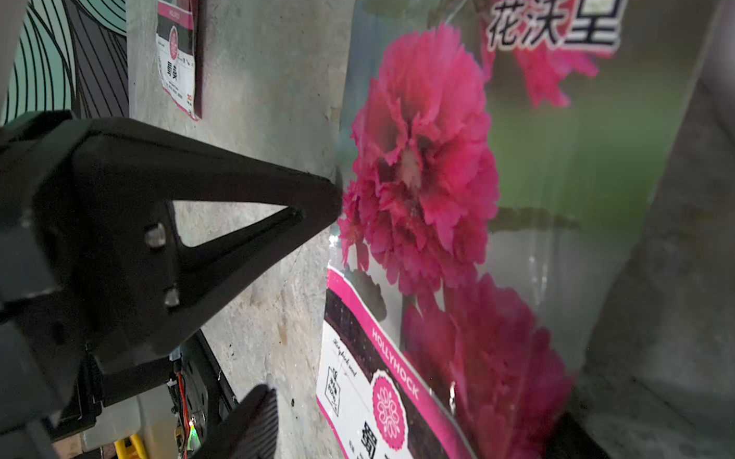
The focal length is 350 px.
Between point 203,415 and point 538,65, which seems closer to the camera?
point 538,65

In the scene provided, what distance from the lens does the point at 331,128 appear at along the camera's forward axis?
146 millimetres

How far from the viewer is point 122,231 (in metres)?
0.105

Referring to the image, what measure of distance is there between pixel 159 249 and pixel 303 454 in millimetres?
144

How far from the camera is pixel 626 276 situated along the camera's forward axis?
7.5cm

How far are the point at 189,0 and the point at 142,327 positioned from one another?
0.732 feet

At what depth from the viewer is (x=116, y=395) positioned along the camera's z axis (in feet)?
1.104

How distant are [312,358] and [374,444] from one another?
0.059m

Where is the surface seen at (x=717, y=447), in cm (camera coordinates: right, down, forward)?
(6.9, 4.0, 6.8)

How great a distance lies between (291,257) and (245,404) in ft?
0.327

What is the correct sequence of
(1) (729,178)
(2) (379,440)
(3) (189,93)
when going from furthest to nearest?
1. (3) (189,93)
2. (2) (379,440)
3. (1) (729,178)

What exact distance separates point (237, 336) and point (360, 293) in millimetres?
163

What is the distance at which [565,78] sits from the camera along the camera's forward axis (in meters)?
0.065

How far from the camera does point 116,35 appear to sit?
0.457 meters

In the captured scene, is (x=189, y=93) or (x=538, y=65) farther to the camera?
(x=189, y=93)

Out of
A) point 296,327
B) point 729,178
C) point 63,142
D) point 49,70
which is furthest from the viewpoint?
point 49,70

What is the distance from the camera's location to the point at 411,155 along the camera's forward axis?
102mm

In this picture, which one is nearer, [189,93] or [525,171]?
[525,171]

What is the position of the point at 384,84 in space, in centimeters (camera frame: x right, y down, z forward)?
(0.6, -4.5, 11.3)

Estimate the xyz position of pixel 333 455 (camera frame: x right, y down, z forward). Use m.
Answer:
(-0.016, 0.100, 0.179)

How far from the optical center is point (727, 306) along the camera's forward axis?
6.3 centimetres

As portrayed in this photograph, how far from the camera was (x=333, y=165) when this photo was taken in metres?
0.148

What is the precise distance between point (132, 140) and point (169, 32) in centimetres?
24.3
